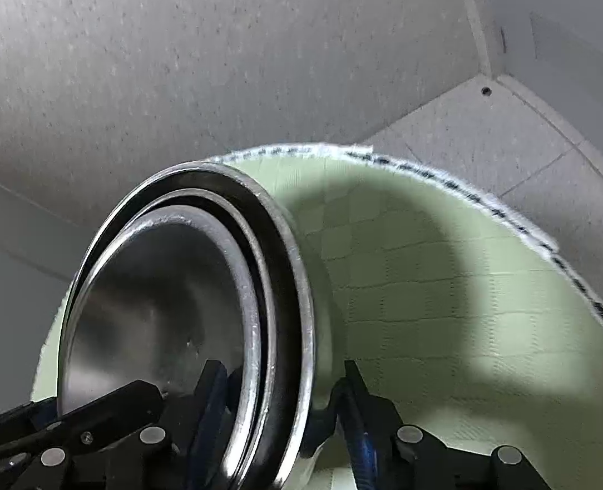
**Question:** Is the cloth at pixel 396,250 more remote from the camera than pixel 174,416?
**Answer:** yes

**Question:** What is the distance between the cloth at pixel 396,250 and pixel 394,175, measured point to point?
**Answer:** 4 cm

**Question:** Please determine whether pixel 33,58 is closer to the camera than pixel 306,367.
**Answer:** no

